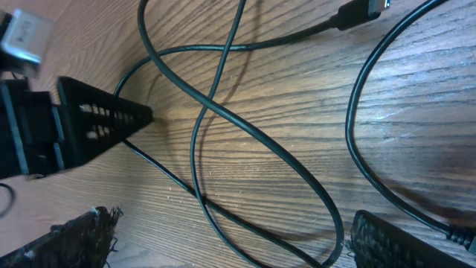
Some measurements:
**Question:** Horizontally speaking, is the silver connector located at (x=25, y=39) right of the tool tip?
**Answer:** nope

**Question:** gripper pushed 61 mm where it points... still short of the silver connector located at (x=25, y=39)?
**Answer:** yep

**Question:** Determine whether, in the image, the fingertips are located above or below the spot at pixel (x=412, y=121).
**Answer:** below

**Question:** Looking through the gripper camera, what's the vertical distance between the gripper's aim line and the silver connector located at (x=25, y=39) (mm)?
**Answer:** 60 mm up

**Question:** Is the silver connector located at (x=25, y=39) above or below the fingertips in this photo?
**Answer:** above

